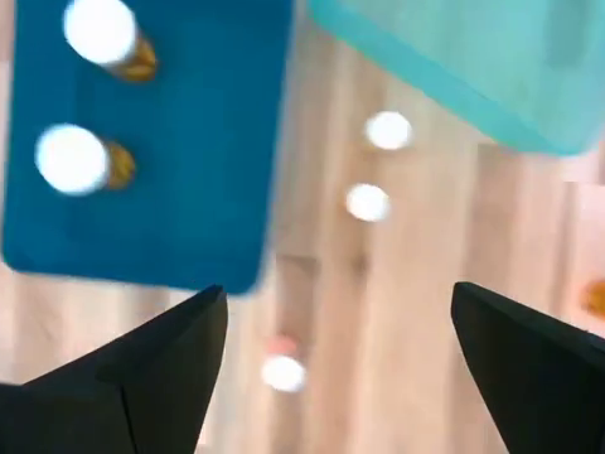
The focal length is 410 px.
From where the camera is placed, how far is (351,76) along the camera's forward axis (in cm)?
35.8

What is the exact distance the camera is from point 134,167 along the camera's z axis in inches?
14.16

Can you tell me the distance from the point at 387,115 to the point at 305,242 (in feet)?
0.452

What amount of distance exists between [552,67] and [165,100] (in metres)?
0.349

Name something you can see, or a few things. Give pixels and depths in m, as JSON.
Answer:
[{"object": "pink bottle", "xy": [285, 371], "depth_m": 0.329}]

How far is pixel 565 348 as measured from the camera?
67 mm

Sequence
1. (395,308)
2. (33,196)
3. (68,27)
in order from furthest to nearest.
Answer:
(395,308) > (33,196) > (68,27)

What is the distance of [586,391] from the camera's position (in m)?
0.061

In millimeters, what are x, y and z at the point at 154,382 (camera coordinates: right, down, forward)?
(-25, 26, 67)

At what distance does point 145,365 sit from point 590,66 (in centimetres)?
45.5

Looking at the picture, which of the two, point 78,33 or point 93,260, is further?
point 93,260

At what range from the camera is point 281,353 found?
1.289ft

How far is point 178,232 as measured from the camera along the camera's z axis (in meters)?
0.370

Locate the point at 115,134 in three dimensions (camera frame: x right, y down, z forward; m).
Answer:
(-0.164, -0.081, 0.356)

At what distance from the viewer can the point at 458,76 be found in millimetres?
365

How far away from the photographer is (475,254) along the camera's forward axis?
38.0 cm

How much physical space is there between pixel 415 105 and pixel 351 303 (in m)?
0.192

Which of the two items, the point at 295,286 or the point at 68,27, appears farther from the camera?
the point at 295,286
